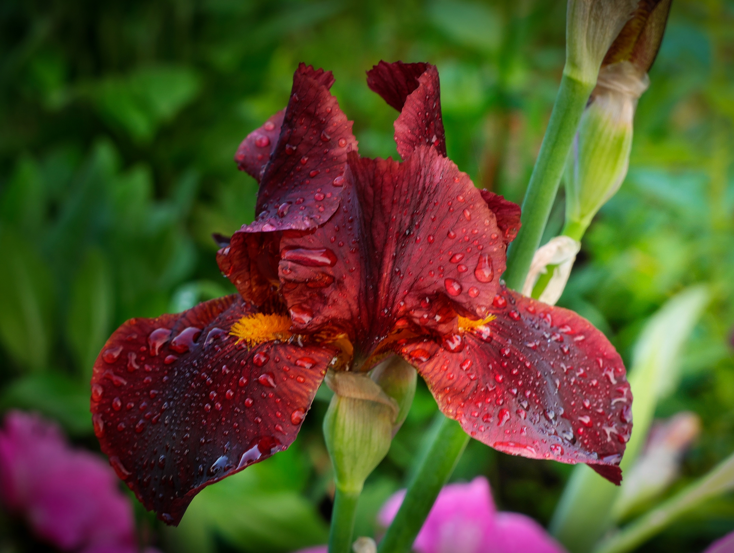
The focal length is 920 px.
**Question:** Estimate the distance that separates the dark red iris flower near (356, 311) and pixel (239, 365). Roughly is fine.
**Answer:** 3 centimetres.

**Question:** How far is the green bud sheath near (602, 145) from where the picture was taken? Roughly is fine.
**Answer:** 22 centimetres.

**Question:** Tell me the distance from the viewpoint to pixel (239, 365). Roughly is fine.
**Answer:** 20 centimetres.

